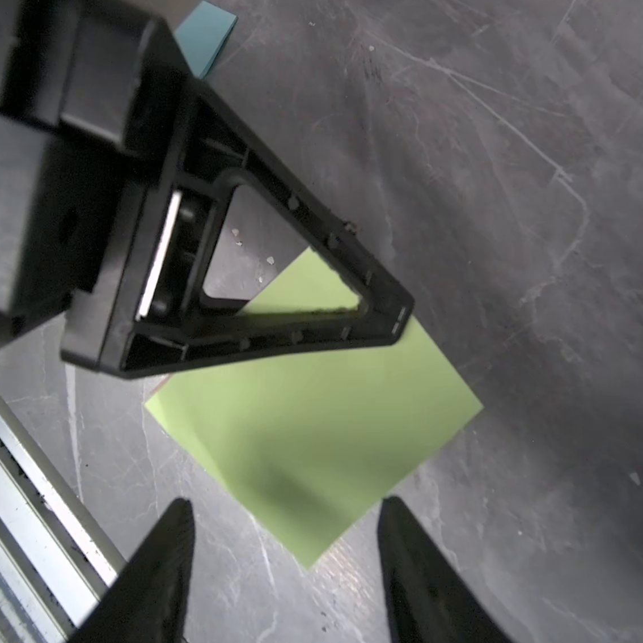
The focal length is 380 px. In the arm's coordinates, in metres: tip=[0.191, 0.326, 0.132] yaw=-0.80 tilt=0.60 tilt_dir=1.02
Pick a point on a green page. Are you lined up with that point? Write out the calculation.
Green page: pixel (308, 430)
Spot straight below the gripper: (287, 487)
Gap right in the picture: about 0.008 m
Gap up in the picture: about 0.018 m
Picture right, in the arm's axes = (cos(yaw), sin(yaw)) = (cos(-0.80), sin(-0.80)) = (0.697, -0.717)
Picture up, in the arm's axes = (-sin(yaw), cos(yaw)) = (0.717, 0.697)
Move = gap right * picture right + gap up * picture up = 0.008 * (0.697, -0.717) + 0.018 * (0.717, 0.697) = (0.018, 0.007) m
Goal = tip + move = (0.191, 0.326) + (0.018, 0.007) = (0.209, 0.333) m
Distance to move = sqrt(0.018^2 + 0.007^2) = 0.019 m
Lined up (within 0.02 m)? 0.019 < 0.02, so yes
